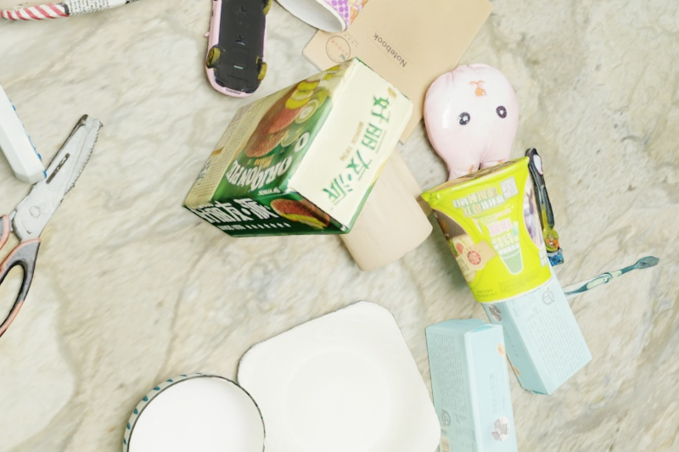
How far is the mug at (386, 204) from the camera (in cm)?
77.5
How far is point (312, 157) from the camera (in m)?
0.604
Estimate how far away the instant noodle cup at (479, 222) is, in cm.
76.9
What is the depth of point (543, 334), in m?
0.840
